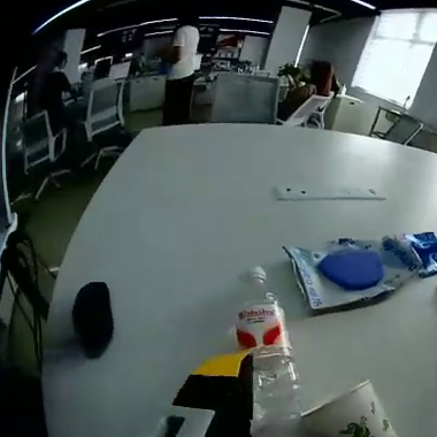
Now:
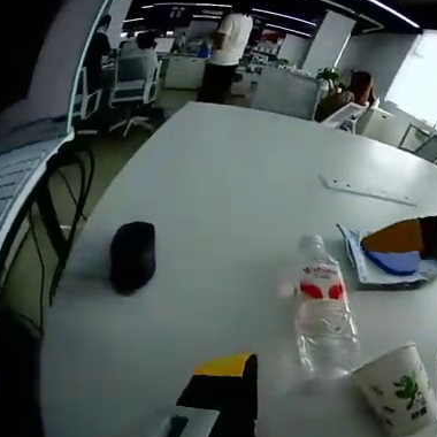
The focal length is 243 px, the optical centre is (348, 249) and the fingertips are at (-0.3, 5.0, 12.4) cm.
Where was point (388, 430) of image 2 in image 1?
out of view
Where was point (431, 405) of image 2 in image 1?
out of view
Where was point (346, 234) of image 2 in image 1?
[294, 254]
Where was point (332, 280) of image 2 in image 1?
[268, 323]
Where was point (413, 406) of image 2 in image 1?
out of view
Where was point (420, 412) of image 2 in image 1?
out of view
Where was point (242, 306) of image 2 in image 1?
[193, 353]
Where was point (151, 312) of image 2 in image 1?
[117, 369]
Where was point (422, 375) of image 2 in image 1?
[376, 416]
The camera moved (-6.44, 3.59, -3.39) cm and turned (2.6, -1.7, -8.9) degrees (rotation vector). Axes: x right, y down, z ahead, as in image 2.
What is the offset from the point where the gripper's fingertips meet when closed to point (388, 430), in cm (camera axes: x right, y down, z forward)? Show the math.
Match in image 1: out of view, so can't triangulate
Depth ≈ 18.1 cm
Right of the camera ≈ 3.8 cm
Down from the camera ≈ 17.2 cm
From the fingertips = (right, down, depth) - fingertips = (3.8, 17.2, 18.1) - (-0.3, 5.0, 12.4) = (4.1, 12.2, 5.7) cm
Between the fingers? no
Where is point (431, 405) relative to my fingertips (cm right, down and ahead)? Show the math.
Match in image 1: out of view, so can't triangulate
Depth ≈ 17.9 cm
Right of the camera ≈ 7.7 cm
Down from the camera ≈ 14.3 cm
From the fingertips = (right, down, depth) - fingertips = (7.7, 14.3, 17.9) - (-0.3, 5.0, 12.4) = (8.0, 9.3, 5.5) cm
Between the fingers? no
